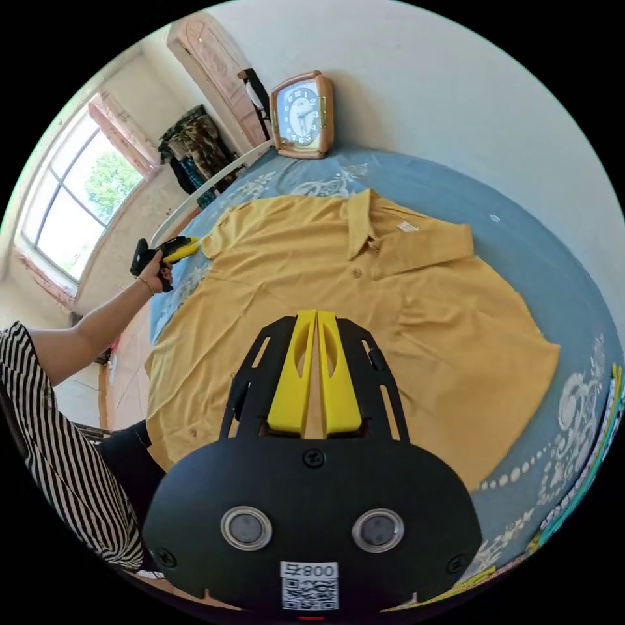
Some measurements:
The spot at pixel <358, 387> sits 0.072 metres from the camera.
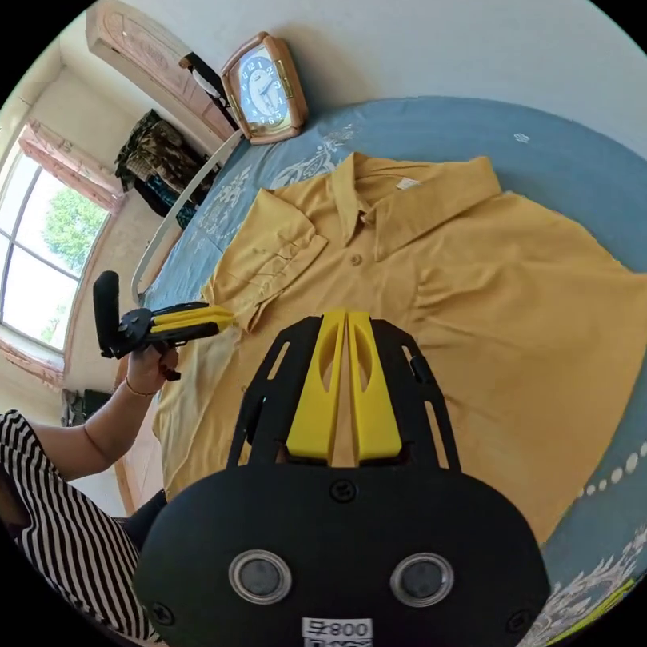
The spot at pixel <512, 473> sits 0.125 metres from the camera.
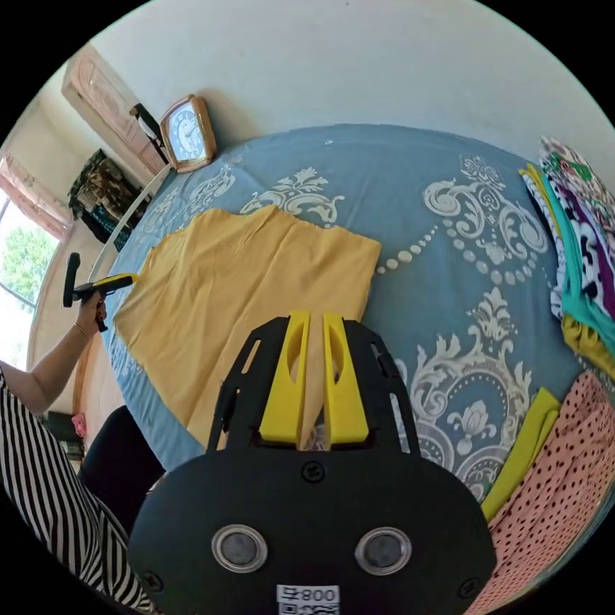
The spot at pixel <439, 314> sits 0.232 metres from the camera.
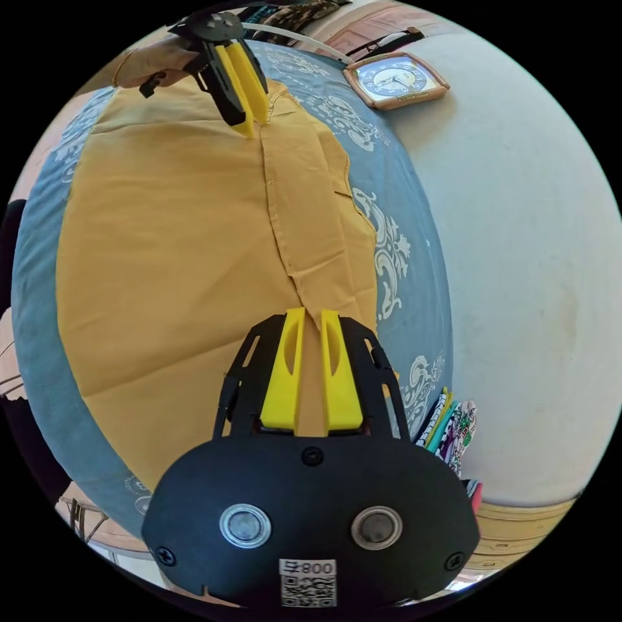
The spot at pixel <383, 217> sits 0.363 metres from the camera.
